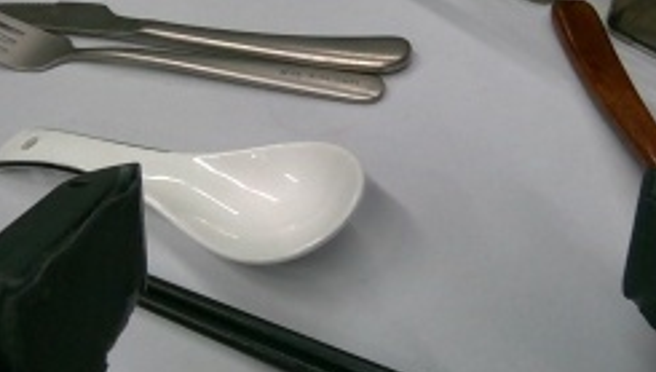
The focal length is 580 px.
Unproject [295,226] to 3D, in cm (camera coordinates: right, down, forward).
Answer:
(-0.8, 1.0, 14.8)

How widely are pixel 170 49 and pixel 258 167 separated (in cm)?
8.5

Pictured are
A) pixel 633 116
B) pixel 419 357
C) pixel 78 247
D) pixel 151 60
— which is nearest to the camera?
pixel 78 247

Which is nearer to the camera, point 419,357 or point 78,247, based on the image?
point 78,247

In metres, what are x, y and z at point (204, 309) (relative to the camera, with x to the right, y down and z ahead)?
(-0.033, 0.033, 0.158)

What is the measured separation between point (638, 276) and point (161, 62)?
0.590 feet

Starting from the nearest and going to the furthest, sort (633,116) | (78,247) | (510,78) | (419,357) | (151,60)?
(78,247)
(419,357)
(633,116)
(510,78)
(151,60)

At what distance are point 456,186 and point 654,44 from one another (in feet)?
0.298

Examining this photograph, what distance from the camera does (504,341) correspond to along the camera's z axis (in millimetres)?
145

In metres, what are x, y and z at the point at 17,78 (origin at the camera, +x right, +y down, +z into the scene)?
(-0.124, -0.043, 0.228)

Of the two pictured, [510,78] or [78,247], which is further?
[510,78]

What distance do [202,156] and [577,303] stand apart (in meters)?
0.112

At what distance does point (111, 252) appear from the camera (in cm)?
7.7

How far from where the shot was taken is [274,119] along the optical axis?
19.9cm

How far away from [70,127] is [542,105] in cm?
16.4

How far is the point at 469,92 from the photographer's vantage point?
198 mm

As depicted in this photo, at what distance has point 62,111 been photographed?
8.40 inches

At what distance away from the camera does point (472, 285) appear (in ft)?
0.509

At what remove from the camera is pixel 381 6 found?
0.232 m

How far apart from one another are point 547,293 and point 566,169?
4.2 cm

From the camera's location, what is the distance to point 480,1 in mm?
226

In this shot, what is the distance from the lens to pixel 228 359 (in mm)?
150

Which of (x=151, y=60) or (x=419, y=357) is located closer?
(x=419, y=357)
